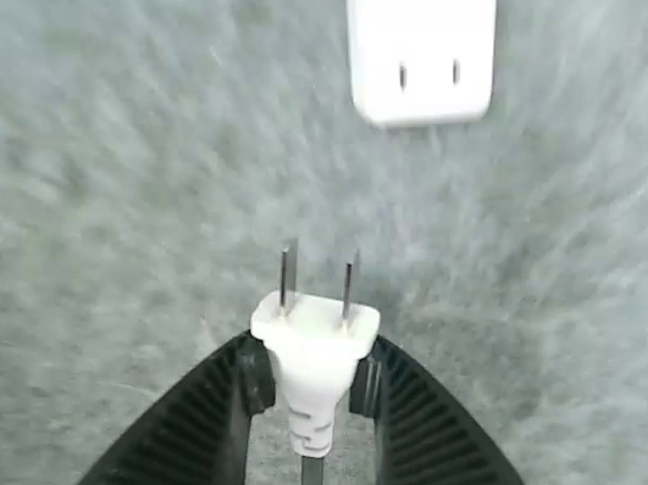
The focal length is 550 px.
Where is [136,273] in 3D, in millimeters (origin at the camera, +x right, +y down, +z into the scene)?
(-54, 9, 160)

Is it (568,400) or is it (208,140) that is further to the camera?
(568,400)

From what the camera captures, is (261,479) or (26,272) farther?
(261,479)

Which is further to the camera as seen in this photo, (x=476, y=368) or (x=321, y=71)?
(x=476, y=368)

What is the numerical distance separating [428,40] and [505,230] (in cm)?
6.6

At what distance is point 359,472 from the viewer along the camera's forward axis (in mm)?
200

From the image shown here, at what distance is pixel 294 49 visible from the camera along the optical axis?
144 mm

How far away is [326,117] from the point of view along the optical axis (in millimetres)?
152

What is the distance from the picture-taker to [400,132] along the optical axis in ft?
0.514

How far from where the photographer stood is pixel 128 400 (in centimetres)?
17.4

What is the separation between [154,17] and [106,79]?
1.9 centimetres

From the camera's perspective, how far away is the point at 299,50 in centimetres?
14.4

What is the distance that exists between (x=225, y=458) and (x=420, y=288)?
0.098m

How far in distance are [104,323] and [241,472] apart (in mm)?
81

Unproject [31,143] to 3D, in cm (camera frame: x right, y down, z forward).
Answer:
(-7.4, -2.5, 14.2)

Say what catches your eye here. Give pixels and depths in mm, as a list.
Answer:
- white two-prong plug (313, 329): 125 mm
- white outlet socket (420, 42): 138 mm

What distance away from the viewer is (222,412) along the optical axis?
103 millimetres

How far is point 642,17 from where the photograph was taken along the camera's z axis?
0.505ft
